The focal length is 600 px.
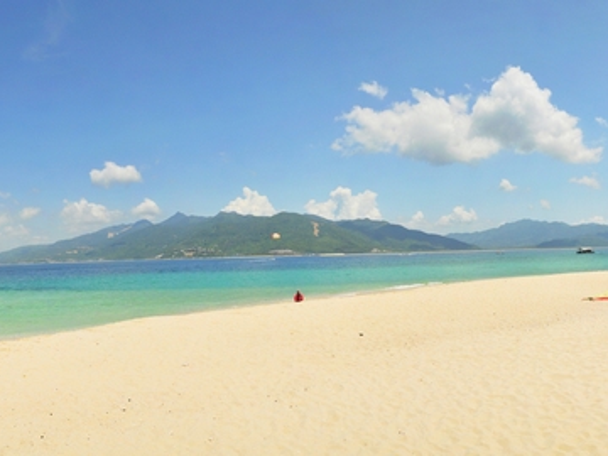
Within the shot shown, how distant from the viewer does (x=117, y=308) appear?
28.3 metres

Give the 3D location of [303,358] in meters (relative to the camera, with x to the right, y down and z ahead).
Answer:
(-0.21, 2.66, 12.67)

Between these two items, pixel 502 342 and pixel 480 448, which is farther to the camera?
pixel 502 342

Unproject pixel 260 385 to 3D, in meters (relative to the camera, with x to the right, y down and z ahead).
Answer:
(-0.85, 2.65, 10.24)

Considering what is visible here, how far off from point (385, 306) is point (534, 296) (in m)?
8.32

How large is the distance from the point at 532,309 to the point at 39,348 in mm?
16223

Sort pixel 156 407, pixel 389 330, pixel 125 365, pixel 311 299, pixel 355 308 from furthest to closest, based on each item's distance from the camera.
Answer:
pixel 311 299 > pixel 355 308 > pixel 389 330 > pixel 125 365 > pixel 156 407

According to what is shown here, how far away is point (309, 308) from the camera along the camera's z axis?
2346cm

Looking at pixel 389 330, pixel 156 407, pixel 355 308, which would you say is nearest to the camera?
pixel 156 407

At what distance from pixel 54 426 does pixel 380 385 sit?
17.0 ft

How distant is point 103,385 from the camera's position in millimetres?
9928

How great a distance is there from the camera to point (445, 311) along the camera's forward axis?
22.1m

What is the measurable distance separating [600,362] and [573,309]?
1084cm

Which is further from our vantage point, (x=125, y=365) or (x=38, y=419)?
(x=125, y=365)

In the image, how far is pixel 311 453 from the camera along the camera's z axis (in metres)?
7.10

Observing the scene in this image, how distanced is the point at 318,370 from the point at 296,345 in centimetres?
293

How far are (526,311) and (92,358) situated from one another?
587 inches

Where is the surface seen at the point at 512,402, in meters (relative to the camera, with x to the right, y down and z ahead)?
(2.56, 2.36, 9.23)

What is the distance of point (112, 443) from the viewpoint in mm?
7014

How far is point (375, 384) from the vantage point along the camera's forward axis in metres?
10.3

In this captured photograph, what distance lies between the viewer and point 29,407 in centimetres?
841

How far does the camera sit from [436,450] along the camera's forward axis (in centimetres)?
736

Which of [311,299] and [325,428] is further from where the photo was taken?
[311,299]
